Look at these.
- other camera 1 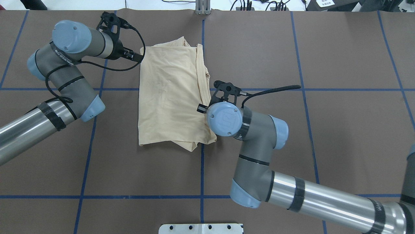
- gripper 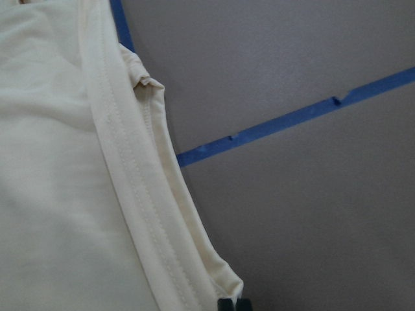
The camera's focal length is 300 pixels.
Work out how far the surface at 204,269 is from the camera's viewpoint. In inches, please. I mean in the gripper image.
The depth is 6.7 inches.
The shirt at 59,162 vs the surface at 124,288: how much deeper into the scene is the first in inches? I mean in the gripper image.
About 1.6 inches.
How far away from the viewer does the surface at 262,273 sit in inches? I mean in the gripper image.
Looks like 6.8 inches.
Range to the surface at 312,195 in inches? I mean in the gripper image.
It's about 7.2 inches away.
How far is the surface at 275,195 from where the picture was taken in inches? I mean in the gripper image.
7.4 inches.
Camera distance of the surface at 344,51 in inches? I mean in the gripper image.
Estimated at 8.6 inches.
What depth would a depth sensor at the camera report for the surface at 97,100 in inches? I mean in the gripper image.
8.6 inches from the camera.
